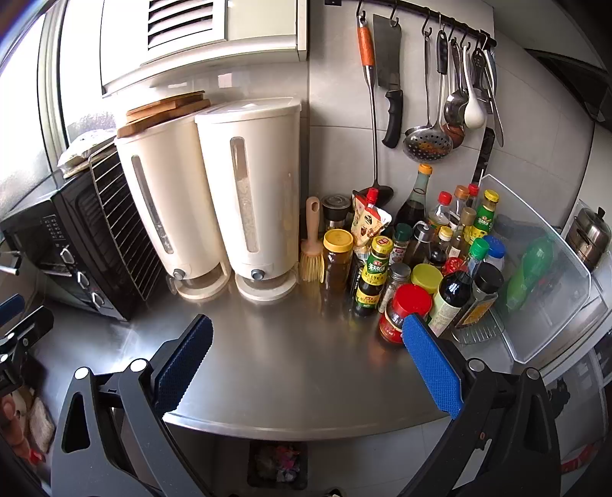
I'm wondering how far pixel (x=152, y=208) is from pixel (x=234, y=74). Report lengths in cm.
38.4 centimetres
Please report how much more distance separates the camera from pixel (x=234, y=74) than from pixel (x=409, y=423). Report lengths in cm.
13.9 centimetres
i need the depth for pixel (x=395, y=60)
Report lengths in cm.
32.1 centimetres
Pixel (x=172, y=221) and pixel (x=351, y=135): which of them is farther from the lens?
pixel (x=351, y=135)
